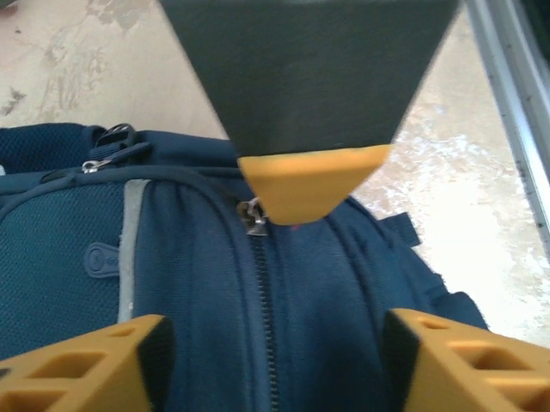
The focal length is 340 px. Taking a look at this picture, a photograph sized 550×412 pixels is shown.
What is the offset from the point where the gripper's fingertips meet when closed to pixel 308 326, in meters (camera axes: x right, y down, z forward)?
(0.012, 0.008, 0.020)

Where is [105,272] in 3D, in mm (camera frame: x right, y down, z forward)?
(-67, 28, 134)

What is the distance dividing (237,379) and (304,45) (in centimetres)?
8.9

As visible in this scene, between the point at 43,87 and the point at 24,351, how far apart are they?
29.4 centimetres

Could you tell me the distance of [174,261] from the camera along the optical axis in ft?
0.405

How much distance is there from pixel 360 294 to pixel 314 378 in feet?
0.105

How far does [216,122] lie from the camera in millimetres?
284

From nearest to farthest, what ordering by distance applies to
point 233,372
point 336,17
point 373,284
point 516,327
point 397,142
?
point 336,17 < point 233,372 < point 373,284 < point 516,327 < point 397,142

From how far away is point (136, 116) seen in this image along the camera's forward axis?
0.301m

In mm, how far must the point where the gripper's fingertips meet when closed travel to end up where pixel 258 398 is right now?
20

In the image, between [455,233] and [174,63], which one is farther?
[174,63]

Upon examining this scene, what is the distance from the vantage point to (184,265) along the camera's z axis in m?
0.121

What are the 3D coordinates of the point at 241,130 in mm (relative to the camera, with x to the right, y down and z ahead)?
(-6, -15, 69)

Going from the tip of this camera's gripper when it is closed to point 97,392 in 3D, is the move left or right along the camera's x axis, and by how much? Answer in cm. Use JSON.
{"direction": "left", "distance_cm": 3.0}

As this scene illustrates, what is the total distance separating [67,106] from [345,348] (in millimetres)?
332

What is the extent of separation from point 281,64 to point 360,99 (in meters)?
0.018

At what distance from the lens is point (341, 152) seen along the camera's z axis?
0.248 ft

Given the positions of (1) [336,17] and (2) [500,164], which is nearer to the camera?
(1) [336,17]

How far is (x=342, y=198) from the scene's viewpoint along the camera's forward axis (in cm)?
9.5

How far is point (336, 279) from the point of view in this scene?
12.1cm

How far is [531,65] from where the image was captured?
260mm

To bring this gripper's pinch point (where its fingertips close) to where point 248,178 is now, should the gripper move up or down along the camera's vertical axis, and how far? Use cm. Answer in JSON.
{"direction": "up", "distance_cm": 4.0}

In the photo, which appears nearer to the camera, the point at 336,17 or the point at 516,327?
the point at 336,17

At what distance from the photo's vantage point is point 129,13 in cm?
35.1

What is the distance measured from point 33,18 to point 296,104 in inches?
17.60

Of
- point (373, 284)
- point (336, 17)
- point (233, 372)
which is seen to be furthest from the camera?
point (373, 284)

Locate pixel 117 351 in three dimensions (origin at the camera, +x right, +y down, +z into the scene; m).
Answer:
(-0.032, 0.031, 0.069)
